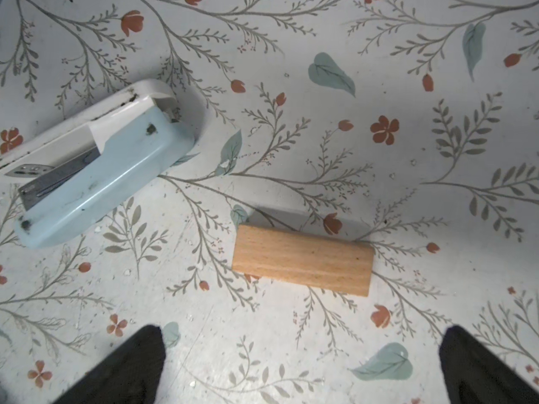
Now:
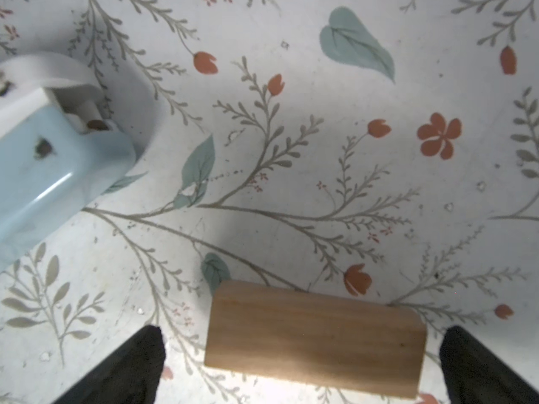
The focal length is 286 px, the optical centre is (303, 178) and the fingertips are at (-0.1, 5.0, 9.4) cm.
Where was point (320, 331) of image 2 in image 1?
[305, 248]
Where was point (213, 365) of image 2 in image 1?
[237, 269]
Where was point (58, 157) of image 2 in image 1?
[158, 134]
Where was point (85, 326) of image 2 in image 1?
[154, 252]
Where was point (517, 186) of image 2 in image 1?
[437, 162]
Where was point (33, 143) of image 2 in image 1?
[146, 126]
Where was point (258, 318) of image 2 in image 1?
[266, 239]
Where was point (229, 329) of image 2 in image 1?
[247, 246]
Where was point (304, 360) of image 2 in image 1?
[295, 267]
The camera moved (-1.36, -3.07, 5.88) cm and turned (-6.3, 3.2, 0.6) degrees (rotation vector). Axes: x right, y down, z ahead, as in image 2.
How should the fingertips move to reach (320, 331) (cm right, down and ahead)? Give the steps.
In image 1: (305, 248)
Lens distortion: small
With the camera's turn undone = (305, 248) rotated by (6.3, -3.2, -0.6) degrees = (290, 216)
Parallax in y = 216 - 331 = -115 px
Pixels from centre = 216 - 178 = 38 px
Depth = (focal length * move down - pixels from centre * move ahead) / parallax = (286 * (-3.07) - 38 * 5.88) / (-115) = (-878.02 - 223.44) / (-115) = -1101.46 / (-115) = 9.6 cm
Right of the camera: about 0.6 cm
Down from the camera: about 4.8 cm
Offset = (right, down, depth) - fingertips = (0.6, 4.8, 9.6) - (-0.1, 5.0, 9.4) = (0.7, -0.2, 0.2) cm
Would the fingertips close on that exact spot? yes
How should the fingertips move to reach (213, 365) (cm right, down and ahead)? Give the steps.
In image 1: (237, 269)
Lens distortion: small
With the camera's turn undone = (237, 269) rotated by (6.3, -3.2, -0.6) degrees = (223, 237)
Parallax in y = 237 - 365 = -128 px
Pixels from centre = 237 - 178 = 59 px
Depth = (focal length * move down - pixels from centre * move ahead) / parallax = (286 * (-3.07) - 59 * 5.88) / (-128) = (-878.02 - 346.92) / (-128) = -1224.94 / (-128) = 9.6 cm
Right of the camera: about -3.0 cm
Down from the camera: about 5.8 cm
Offset = (right, down, depth) - fingertips = (-3.0, 5.8, 9.6) - (-0.1, 5.0, 9.4) = (-2.9, 0.8, 0.2) cm
Would the fingertips close on that exact spot? maybe
